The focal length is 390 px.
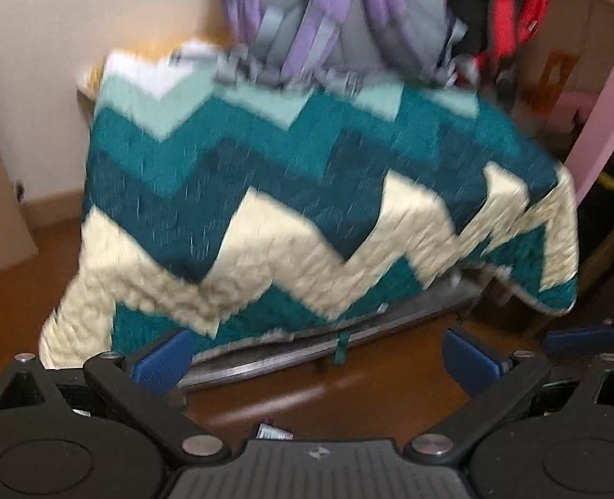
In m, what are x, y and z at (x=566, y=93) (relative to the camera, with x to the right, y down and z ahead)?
(0.887, -0.526, 1.043)

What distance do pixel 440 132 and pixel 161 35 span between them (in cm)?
52.6

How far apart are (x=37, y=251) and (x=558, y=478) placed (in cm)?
97.5

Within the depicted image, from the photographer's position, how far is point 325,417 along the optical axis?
0.616 meters

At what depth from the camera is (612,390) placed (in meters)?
0.072

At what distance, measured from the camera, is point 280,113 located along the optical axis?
0.474m

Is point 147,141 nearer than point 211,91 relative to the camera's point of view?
Yes

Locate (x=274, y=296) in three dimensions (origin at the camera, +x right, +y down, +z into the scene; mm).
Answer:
(-32, 46, 383)

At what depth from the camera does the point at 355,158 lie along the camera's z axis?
0.424 metres

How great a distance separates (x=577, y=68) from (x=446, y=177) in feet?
3.677

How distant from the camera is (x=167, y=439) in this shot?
63 mm

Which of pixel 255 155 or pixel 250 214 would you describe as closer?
pixel 250 214

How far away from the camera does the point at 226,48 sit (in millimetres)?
581

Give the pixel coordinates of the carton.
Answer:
[273,432]

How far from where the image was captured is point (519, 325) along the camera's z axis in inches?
29.64

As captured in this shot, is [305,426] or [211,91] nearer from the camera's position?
[211,91]

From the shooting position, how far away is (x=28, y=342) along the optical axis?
614mm

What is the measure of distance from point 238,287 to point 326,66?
357mm
